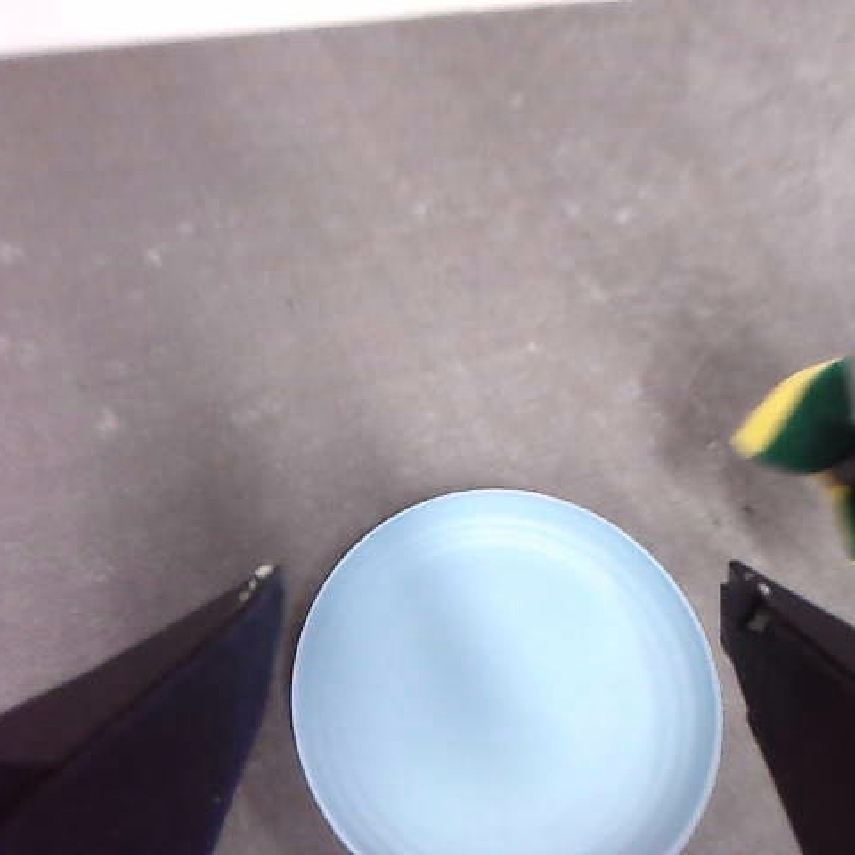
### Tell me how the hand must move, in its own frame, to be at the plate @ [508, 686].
Right 2 millimetres, down 185 millimetres, forward 212 millimetres

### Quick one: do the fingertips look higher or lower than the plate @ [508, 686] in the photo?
Higher

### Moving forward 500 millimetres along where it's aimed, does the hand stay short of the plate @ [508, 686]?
No

